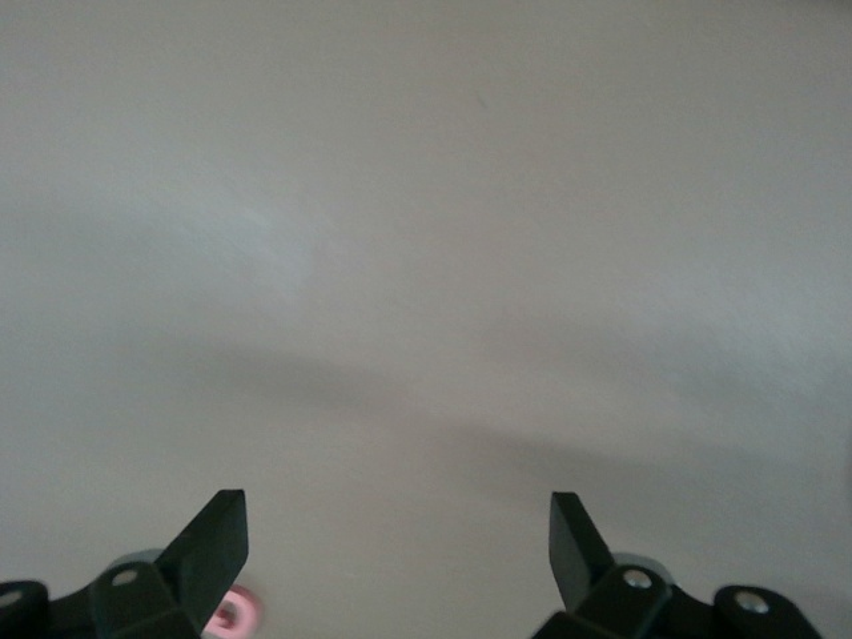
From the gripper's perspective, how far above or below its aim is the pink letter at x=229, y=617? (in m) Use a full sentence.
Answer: Measured in the wrist cam image, the pink letter at x=229, y=617's vertical distance from the end effector's aim line is 0.141 m down.
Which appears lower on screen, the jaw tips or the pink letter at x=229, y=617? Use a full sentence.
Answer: In the frame, the pink letter at x=229, y=617 appears lower than the jaw tips.
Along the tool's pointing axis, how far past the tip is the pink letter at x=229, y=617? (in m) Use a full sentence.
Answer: Ignoring sideways offset, the pink letter at x=229, y=617 is ahead of the fingertips along the approach axis by 0.155 m.
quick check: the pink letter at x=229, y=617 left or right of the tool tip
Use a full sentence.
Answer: The side of the gripper that the pink letter at x=229, y=617 is on is the left.
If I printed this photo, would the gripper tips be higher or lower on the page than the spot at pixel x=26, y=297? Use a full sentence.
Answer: In the photo, the gripper tips appear lower than the spot at pixel x=26, y=297.
